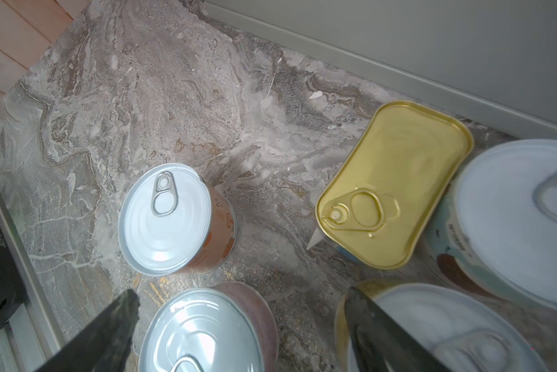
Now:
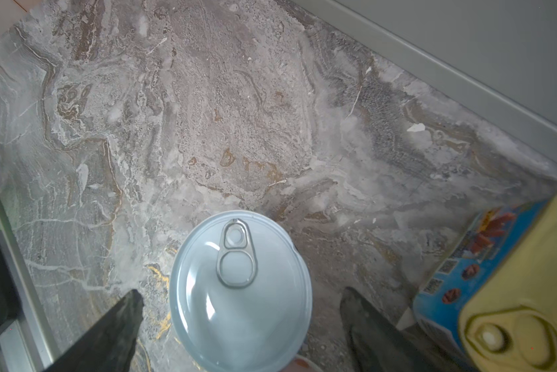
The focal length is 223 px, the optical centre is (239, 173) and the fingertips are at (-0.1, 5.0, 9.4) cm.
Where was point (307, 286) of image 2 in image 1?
[208, 203]
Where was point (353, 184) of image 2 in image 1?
[271, 145]
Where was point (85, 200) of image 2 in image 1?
[73, 200]
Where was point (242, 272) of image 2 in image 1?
[168, 204]
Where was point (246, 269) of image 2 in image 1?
[171, 201]
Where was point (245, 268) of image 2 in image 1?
[170, 201]
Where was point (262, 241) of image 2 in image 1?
[181, 181]
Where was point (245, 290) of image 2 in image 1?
[170, 215]
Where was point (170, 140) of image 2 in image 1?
[136, 141]
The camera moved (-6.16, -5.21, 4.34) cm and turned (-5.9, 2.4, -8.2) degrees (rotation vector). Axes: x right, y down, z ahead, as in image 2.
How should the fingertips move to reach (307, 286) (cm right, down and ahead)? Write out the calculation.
In image 1: (208, 203)
Lens distortion: small
Corrected for the turn = (208, 203) rotated by (5.9, -2.4, 8.2) degrees = (196, 175)
Parallax in x = 196 - 307 = -111 px
Pixels from centre = 196 - 239 = -43 px
Depth = (focal length * move right - pixels from centre * move ahead) / parallax = (223 * (-6.16) - (-43) * 4.34) / (-111) = (-1373.68 - (-186.62)) / (-111) = -1187.06 / (-111) = 10.7 cm
Right of the camera ~ 3.3 cm
Down from the camera ~ 5.1 cm
Offset = (right, down, depth) - fingertips = (3.3, 5.1, 10.7) - (-0.1, 5.0, 9.4) = (3.4, 0.1, 1.3) cm
Between the fingers? maybe
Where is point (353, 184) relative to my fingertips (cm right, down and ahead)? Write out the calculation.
In image 1: (271, 145)
Lens distortion: small
Corrected for the turn = (271, 145) rotated by (5.9, -2.4, 8.2) degrees = (267, 126)
Parallax in x = 267 - 353 = -86 px
Pixels from centre = 267 - 239 = 28 px
Depth = (focal length * move right - pixels from centre * move ahead) / parallax = (223 * (-6.16) - 28 * 4.34) / (-86) = (-1373.68 - 121.52) / (-86) = -1495.2 / (-86) = 17.4 cm
Right of the camera = (x - centre x) * depth / focal length = (353 - 239) * 17.4 / 223 = 8.9 cm
Down from the camera = (y - centre y) * depth / focal length = (184 - 173) * 17.4 / 223 = 0.9 cm
Offset = (right, down, depth) - fingertips = (8.9, 0.9, 17.4) - (-0.1, 5.0, 9.4) = (9.0, -4.1, 8.0) cm
Between the fingers? no
